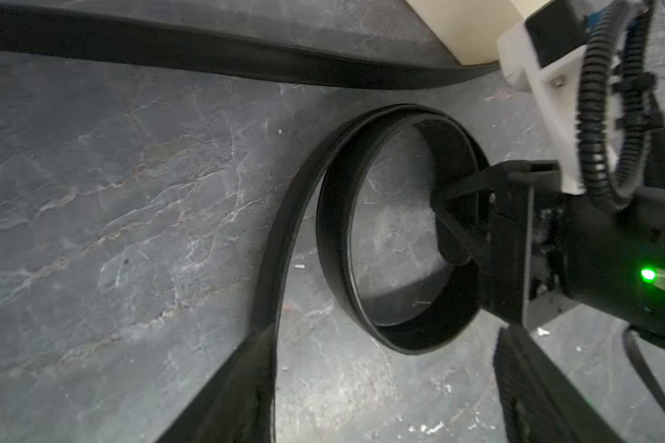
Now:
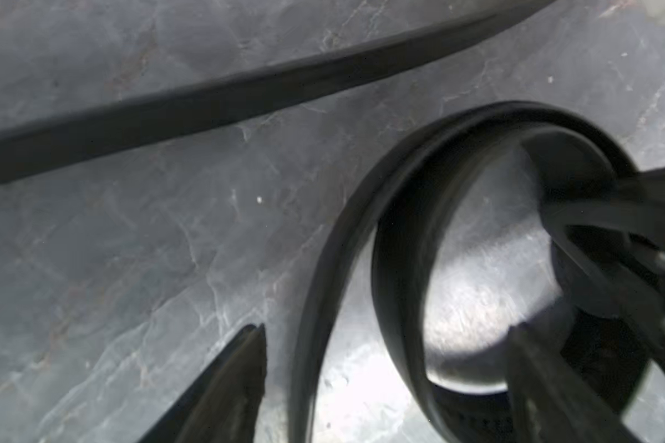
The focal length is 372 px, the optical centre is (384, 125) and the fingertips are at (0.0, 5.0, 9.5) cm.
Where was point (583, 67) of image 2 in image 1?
[471, 124]
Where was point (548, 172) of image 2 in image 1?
[441, 169]
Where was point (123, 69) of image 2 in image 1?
[223, 27]
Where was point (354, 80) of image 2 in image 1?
[351, 81]
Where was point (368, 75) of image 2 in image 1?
[360, 80]
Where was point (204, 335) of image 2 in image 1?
[226, 204]
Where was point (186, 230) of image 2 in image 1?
[233, 134]
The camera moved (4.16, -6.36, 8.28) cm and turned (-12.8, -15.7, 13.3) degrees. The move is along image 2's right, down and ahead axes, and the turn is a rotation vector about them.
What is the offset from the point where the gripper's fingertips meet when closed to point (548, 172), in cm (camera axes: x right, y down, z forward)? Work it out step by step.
Same point in image 1: (441, 169)
Lens distortion: small
Without the rotation = (441, 169) rotated by (12.8, 15.7, -13.3) degrees = (552, 58)
Parallax in y = 58 − 172 = -114 px
Pixels from centre = 58 − 125 = -67 px
Depth = (focal length × move down − pixels from centre × move ahead) ÷ parallax = (372 × (-6.36) − (-67) × 8.28) ÷ (-114) = (-2365.92 − (-554.76)) ÷ (-114) = -1811.16 ÷ (-114) = 15.9 cm
Right of the camera = (x − centre x) × depth ÷ focal length = (548 − 384) × 15.9 ÷ 372 = 7.0 cm
Down from the camera = (y − centre y) × depth ÷ focal length = (172 − 125) × 15.9 ÷ 372 = 2.0 cm
Offset = (right, down, depth) − fingertips = (7.0, 2.0, 15.9) − (0.0, 5.0, 9.5) = (7.0, -3.0, 6.4) cm
Between the fingers? no
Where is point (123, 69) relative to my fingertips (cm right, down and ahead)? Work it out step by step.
Same point in image 1: (223, 27)
Lens distortion: small
Without the rotation = (223, 27) rotated by (12.8, 15.7, -13.3) degrees = (299, -27)
Parallax in x = 299 − 123 = 176 px
Pixels from centre = 299 − 384 = -85 px
Depth = (focal length × move right − pixels from centre × move ahead) ÷ parallax = (372 × 4.16 − (-85) × 8.28) ÷ 176 = (1547.52 − (-703.8)) ÷ 176 = 2251.32 ÷ 176 = 12.8 cm
Right of the camera = (x − centre x) × depth ÷ focal length = (123 − 384) × 12.8 ÷ 372 = -9.0 cm
Down from the camera = (y − centre y) × depth ÷ focal length = (69 − 125) × 12.8 ÷ 372 = -1.9 cm
Offset = (right, down, depth) − fingertips = (-9.0, -1.9, 12.8) − (0.0, 5.0, 9.5) = (-9.0, -6.9, 3.3) cm
Between the fingers? no
